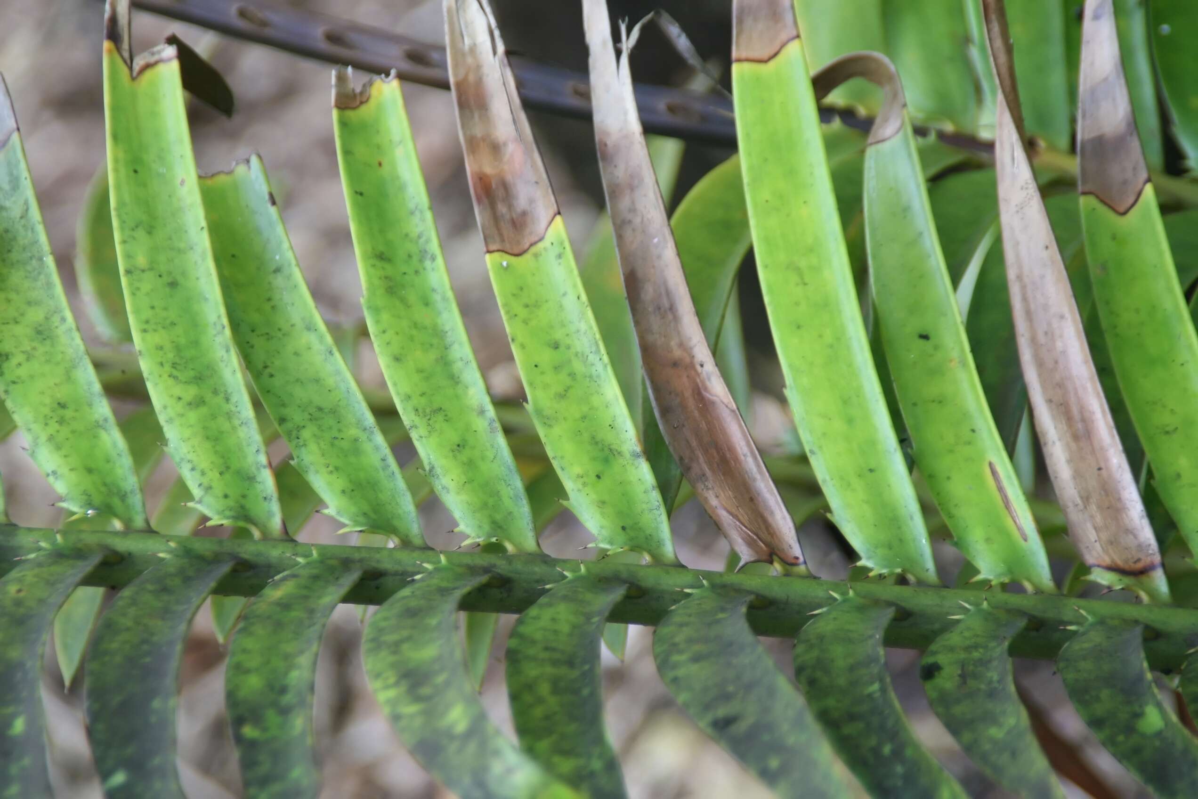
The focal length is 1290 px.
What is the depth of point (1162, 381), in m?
0.317
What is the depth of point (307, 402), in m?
0.319
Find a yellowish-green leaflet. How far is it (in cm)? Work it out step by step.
Position in the image: (937, 350)
Edges: (851, 59), (1002, 580)
Span in the image = sqrt((1002 - 851)^2 + (580 - 59)^2) = 542 px
Real span ≈ 13.5 cm
Distance from the camera = focal length * real span / span in the image = 1290 * 13.5 / 542 = 32.1 cm
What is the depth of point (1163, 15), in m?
0.418
